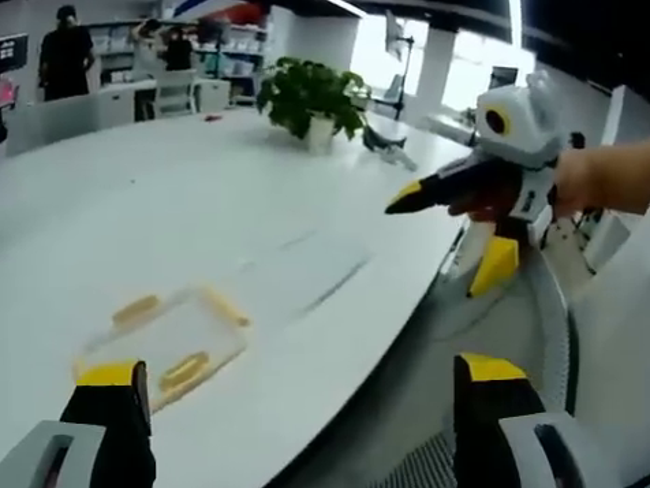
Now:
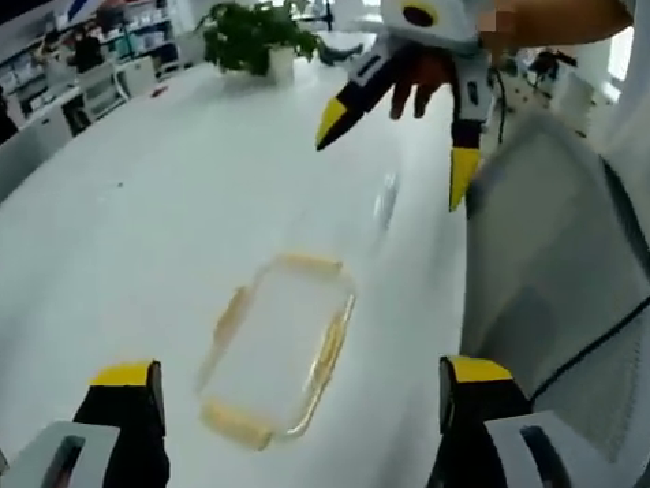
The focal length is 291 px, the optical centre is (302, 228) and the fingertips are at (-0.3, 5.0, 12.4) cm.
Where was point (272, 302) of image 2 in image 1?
[173, 322]
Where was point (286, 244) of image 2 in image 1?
[219, 282]
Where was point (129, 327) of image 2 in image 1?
[68, 287]
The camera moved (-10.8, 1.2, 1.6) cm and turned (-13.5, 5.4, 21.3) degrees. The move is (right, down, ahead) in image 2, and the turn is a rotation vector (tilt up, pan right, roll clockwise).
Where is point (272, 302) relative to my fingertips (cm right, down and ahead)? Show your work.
In image 1: (173, 322)
Lens distortion: too large to triangulate
Estimated depth ≈ 29.4 cm
Right of the camera ≈ -3.1 cm
Down from the camera ≈ 7.7 cm
From the fingertips = (right, down, depth) - fingertips = (-3.1, 7.7, 29.4) - (-0.3, 5.0, 12.4) = (-2.8, 2.7, 17.0) cm
Would the fingertips close on that exact spot? no
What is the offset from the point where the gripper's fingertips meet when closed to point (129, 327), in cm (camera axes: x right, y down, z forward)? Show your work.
In image 1: (68, 287)
Lens distortion: too large to triangulate
Estimated depth ≈ 27.9 cm
Right of the camera ≈ -20.1 cm
Down from the camera ≈ 11.5 cm
From the fingertips = (right, down, depth) - fingertips = (-20.1, 11.5, 27.9) - (-0.3, 5.0, 12.4) = (-19.8, 6.5, 15.5) cm
Would the fingertips close on that exact spot? no
